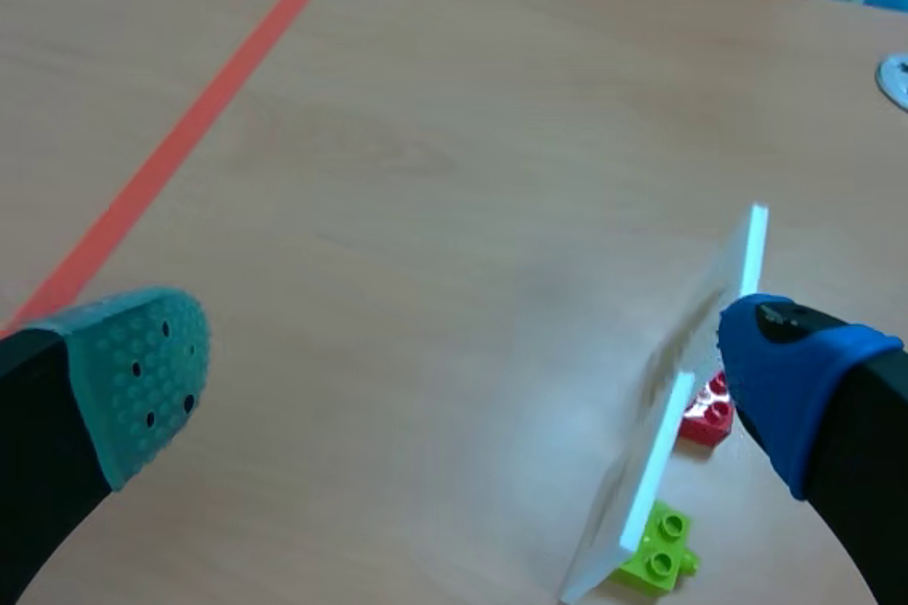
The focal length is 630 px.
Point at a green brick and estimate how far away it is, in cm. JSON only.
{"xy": [661, 557], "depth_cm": 26.4}
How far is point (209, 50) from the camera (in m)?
0.419
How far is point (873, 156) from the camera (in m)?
0.416
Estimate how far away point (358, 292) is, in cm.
33.0
